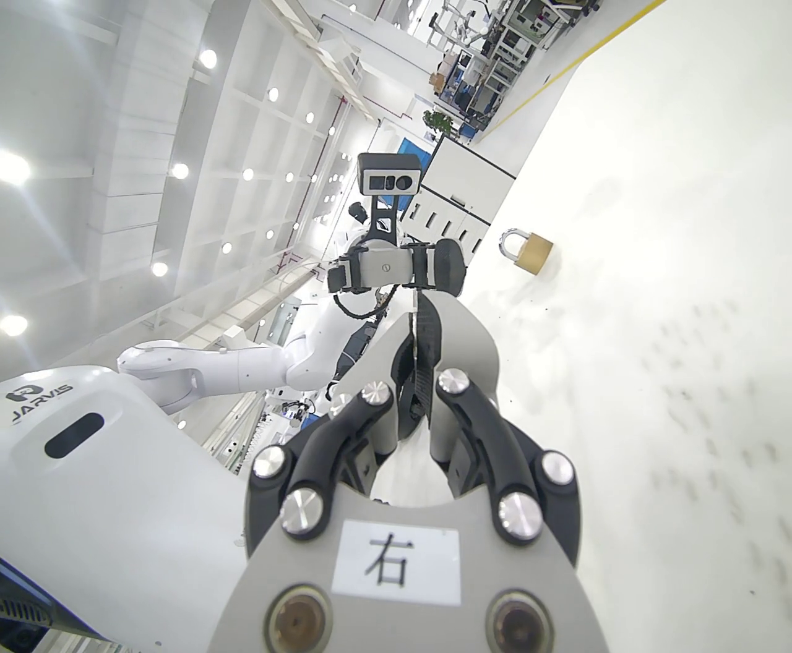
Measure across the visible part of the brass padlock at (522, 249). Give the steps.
Physical size: about 4.1 cm
Edges: (516, 263), (531, 233)
Size in pixels = sqrt((531 - 516)^2 + (263 - 233)^2) = 34 px
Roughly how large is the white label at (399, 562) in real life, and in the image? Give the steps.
Physical size: about 2.2 cm
Edges: (337, 557), (459, 568)
Size in pixels = sqrt((459 - 337)^2 + (568 - 557)^2) = 122 px
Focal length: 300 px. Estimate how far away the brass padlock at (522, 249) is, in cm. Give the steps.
Depth = focal length * physical size / size in pixels = 300 * 4.1 / 34 = 36.2 cm
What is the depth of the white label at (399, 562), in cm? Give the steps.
Depth = focal length * physical size / size in pixels = 300 * 2.2 / 122 = 5.4 cm
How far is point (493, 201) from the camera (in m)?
2.094
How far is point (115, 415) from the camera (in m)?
0.353
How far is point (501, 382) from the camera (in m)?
0.345
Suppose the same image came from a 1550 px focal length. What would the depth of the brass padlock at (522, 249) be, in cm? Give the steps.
Depth = focal length * physical size / size in pixels = 1550 * 4.1 / 34 = 186.9 cm
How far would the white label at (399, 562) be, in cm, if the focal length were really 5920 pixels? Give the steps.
Depth = focal length * physical size / size in pixels = 5920 * 2.2 / 122 = 106.8 cm
